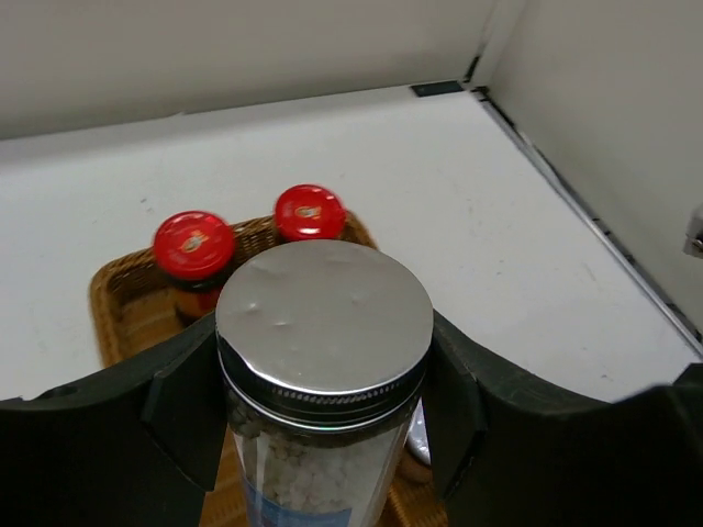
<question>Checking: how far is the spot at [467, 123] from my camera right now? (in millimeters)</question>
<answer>About 747 millimeters from the camera.</answer>
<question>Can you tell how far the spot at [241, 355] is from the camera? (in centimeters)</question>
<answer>That's 9.8 centimeters.</answer>
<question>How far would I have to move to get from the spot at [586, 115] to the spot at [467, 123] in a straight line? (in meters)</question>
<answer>Straight line: 0.191 meters.</answer>
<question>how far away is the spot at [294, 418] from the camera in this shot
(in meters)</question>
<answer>0.096 meters.</answer>
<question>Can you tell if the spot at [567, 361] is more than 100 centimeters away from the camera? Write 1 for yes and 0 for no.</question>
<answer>0</answer>
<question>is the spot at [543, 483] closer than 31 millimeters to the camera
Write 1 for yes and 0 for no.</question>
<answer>0</answer>
